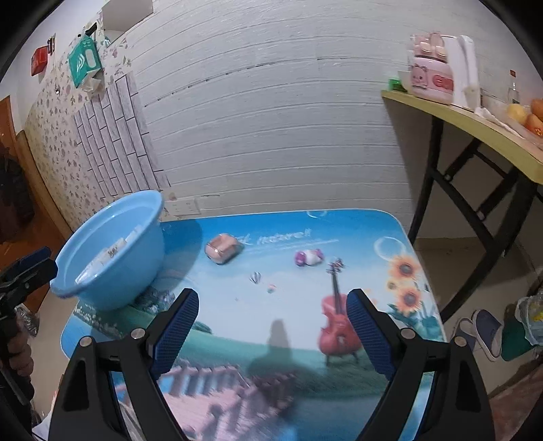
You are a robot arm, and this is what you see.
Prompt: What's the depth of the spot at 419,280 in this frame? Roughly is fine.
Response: about 0.21m

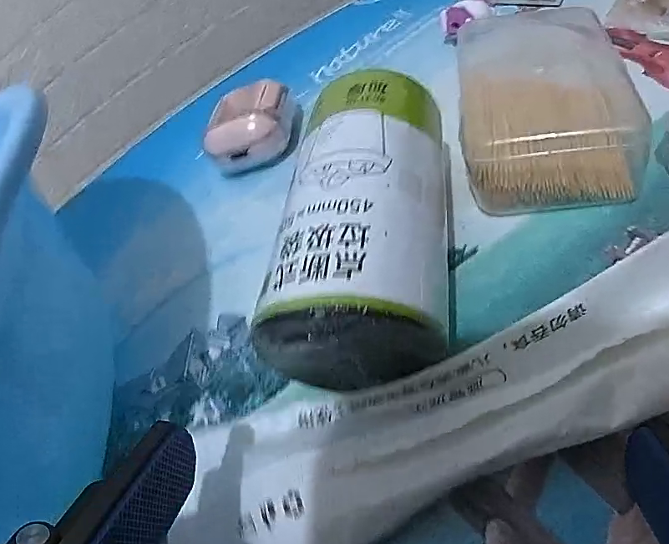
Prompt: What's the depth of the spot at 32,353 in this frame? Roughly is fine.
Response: about 0.12m

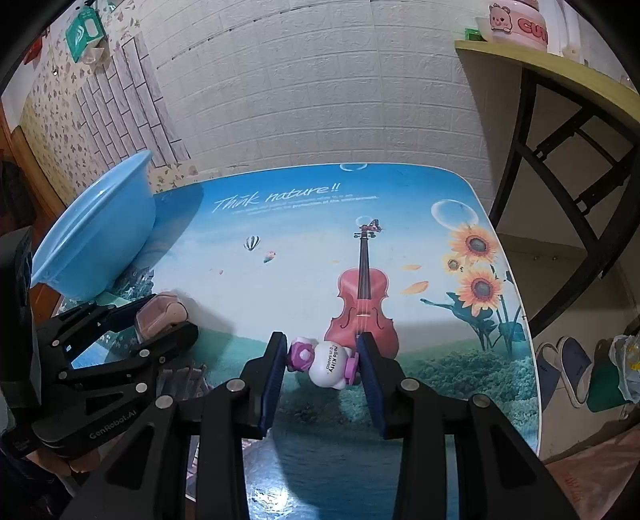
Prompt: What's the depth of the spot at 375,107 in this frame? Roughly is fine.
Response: about 0.54m

